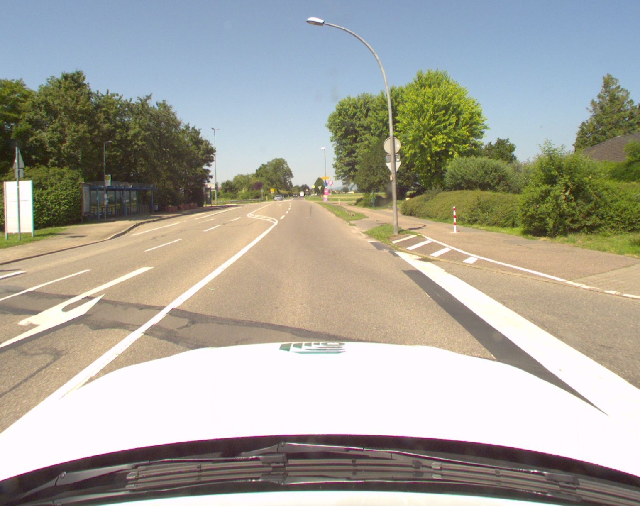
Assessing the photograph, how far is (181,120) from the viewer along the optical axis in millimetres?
41270

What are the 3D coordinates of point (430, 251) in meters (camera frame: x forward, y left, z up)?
(10.61, -2.85, 0.07)

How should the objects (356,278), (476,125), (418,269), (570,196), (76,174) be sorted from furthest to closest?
(476,125)
(76,174)
(570,196)
(418,269)
(356,278)

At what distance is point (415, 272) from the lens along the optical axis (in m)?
7.82

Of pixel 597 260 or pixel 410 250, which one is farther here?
pixel 410 250

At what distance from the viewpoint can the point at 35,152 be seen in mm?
24180

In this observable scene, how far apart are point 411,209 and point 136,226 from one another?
17.0m

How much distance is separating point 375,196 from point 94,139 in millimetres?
31353

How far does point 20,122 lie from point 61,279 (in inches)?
870

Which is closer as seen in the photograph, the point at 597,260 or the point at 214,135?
the point at 597,260

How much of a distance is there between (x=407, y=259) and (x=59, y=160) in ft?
78.5

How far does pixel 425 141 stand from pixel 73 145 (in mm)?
27425

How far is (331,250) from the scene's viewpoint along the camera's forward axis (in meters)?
11.0

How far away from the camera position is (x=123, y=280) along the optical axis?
24.6 feet

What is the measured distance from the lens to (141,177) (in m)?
36.0

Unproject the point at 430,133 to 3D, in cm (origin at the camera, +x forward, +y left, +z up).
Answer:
(3710, -1047, 1114)

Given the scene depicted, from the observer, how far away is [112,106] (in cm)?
2981

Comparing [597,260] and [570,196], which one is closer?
[597,260]

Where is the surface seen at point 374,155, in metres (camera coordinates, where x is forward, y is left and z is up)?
(40.01, -5.53, 9.73)

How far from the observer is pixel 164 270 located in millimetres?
8453

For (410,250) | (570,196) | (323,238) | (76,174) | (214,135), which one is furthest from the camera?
(214,135)

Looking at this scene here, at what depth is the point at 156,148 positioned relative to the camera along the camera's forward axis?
36.1 meters

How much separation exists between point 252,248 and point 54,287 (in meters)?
5.35
